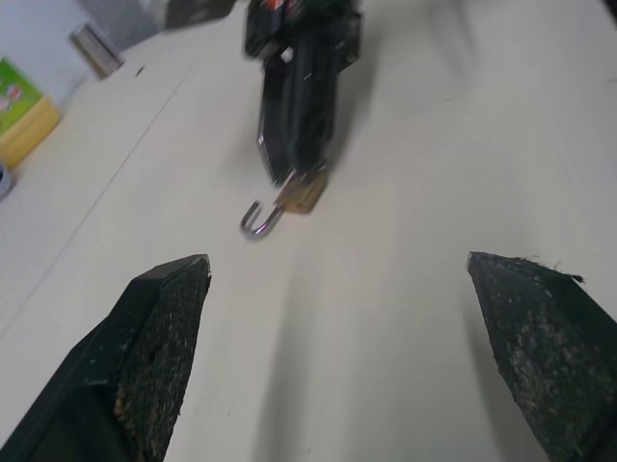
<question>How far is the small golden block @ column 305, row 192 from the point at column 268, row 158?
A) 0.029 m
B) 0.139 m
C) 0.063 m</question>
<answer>A</answer>
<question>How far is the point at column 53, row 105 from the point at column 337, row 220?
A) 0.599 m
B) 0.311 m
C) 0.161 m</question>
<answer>A</answer>
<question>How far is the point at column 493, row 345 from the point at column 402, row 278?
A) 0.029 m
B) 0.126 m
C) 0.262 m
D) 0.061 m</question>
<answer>D</answer>
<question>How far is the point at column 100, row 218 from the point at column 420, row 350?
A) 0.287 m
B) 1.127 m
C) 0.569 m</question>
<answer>A</answer>
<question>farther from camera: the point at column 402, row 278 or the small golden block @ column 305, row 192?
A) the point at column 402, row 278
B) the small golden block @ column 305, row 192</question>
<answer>B</answer>
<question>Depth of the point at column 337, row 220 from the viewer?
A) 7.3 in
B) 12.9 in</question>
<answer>A</answer>
